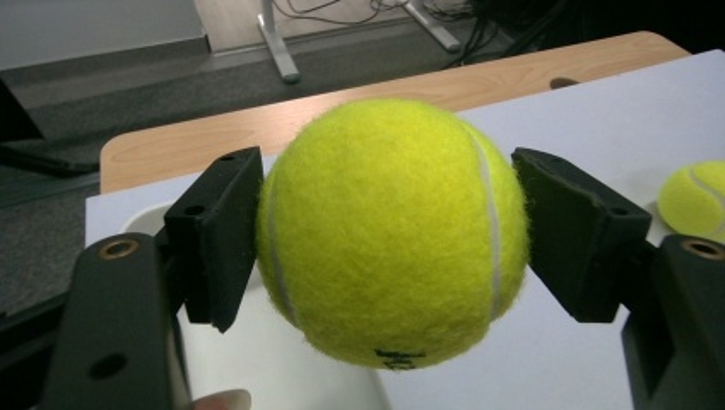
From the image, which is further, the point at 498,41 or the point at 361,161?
the point at 498,41

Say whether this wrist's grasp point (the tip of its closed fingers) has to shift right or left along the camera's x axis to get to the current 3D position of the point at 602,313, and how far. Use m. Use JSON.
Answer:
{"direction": "right", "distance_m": 0.048}

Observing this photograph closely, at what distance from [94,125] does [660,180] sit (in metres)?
1.591

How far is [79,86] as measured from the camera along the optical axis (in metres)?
1.440

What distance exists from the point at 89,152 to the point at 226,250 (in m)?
1.466

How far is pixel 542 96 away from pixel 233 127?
358 mm

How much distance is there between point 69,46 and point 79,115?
320 millimetres

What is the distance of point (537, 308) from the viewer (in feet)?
0.895

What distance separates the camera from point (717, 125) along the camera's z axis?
42.4 centimetres

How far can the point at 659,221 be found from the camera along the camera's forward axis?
0.328 meters

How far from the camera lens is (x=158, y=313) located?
0.187 ft

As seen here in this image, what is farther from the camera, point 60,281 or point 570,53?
point 60,281

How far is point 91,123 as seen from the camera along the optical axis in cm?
132.0

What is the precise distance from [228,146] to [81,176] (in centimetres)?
106.5

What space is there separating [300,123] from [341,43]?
60.18 inches

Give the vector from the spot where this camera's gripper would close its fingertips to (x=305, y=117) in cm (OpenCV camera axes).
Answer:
(-7.0, -9.6, 31.4)

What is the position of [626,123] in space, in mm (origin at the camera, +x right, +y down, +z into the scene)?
(298, -92, 415)

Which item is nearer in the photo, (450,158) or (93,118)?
(450,158)

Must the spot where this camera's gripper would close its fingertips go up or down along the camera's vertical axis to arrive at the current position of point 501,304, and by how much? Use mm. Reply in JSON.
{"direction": "down", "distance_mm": 25}

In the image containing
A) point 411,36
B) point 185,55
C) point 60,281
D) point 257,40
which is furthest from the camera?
point 411,36

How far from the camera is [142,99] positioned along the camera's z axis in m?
1.418

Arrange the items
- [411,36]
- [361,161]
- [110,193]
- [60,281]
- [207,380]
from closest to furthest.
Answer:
[361,161] → [207,380] → [110,193] → [60,281] → [411,36]

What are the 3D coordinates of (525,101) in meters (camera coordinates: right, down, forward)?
(0.189, -0.120, 0.428)

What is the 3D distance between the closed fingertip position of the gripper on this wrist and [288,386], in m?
0.173

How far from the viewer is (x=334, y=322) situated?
67 mm

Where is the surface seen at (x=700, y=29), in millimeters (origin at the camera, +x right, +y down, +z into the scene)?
(1058, -550, 1158)

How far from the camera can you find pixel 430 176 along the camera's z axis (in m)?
0.063
